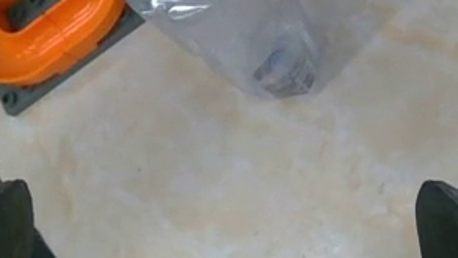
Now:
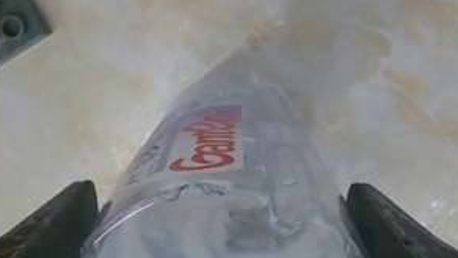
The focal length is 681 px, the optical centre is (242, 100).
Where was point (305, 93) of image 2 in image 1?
[320, 25]
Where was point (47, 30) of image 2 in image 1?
hidden
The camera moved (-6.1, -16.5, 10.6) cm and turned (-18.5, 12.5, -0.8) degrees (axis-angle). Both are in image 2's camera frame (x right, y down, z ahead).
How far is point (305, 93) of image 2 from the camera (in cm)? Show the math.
Same point in image 1: (320, 25)
Lens distortion: small
Corrected for the turn = (320, 25) rotated by (18.5, -12.5, 0.8) degrees = (173, -215)
Parallax in y = -215 - 93 = -308 px
Pixels from centre = -215 - 100 = -315 px
Depth = (focal length · move down - pixels from centre · move ahead) / parallax = (681 · (-16.5) - (-315) · 10.6) / (-308) = (-11236.5 - (-3339)) / (-308) = -7897.5 / (-308) = 25.6 cm
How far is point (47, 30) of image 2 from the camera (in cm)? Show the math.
Same point in image 1: hidden, so can't triangulate
Depth ≈ 26.0 cm
